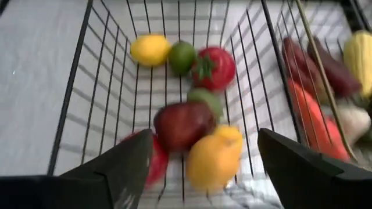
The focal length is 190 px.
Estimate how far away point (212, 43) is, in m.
0.369
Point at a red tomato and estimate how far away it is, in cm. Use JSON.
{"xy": [213, 67], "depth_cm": 27.1}
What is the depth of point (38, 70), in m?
0.340
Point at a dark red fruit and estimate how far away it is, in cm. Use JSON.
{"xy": [183, 124], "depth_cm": 22.2}
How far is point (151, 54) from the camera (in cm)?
30.7
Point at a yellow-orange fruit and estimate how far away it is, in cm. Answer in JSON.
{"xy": [213, 156], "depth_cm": 19.9}
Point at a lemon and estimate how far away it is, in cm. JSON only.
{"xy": [150, 48], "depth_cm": 30.3}
